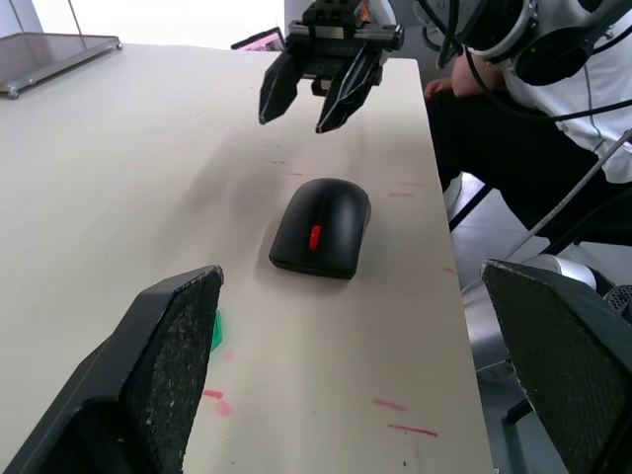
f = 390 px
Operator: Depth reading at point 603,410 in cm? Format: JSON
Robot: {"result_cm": 6.1}
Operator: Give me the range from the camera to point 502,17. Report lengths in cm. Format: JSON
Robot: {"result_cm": 29.2}
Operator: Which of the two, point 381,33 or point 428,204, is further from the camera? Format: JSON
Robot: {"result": "point 428,204"}
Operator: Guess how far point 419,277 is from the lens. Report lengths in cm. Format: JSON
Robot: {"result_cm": 26.7}
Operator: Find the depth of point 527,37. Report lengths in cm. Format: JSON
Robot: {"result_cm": 29.8}
